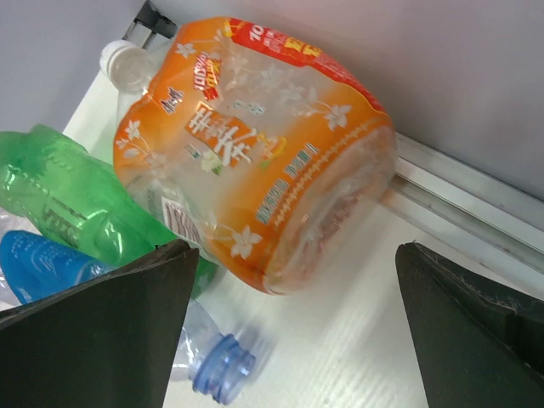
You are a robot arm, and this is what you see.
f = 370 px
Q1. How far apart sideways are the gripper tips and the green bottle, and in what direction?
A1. left by 0.144 meters

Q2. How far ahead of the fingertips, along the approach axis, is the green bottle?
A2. roughly 0.067 meters

